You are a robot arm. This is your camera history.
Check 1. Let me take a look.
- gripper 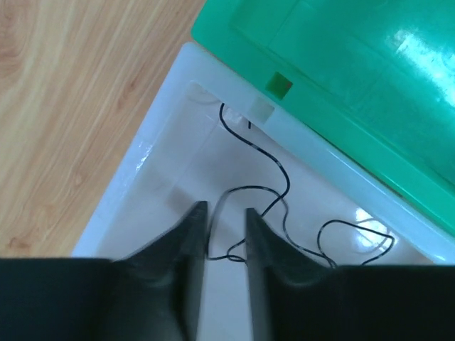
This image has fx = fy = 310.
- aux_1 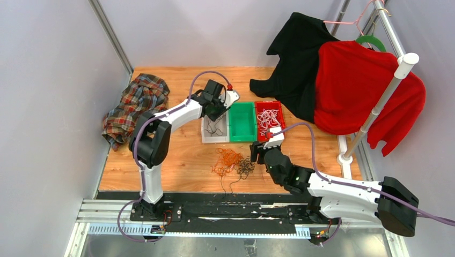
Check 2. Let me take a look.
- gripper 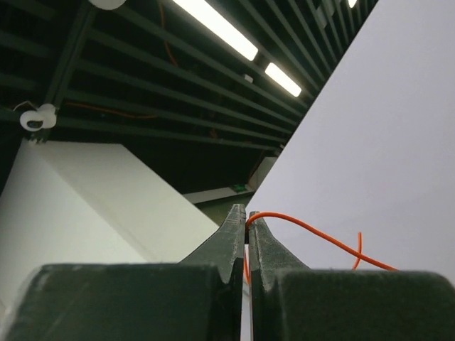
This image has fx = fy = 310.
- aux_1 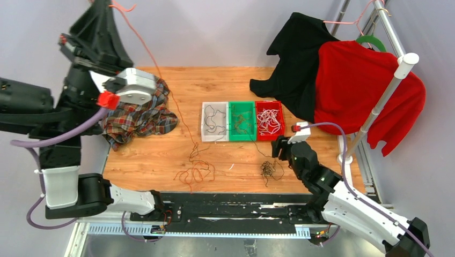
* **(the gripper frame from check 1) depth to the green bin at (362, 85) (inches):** 6.3
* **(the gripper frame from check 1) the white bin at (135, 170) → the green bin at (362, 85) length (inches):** 4.8
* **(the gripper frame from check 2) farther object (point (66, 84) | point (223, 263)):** point (66, 84)
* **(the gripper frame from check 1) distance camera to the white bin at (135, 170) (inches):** 4.9
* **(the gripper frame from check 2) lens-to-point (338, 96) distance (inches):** 27.7
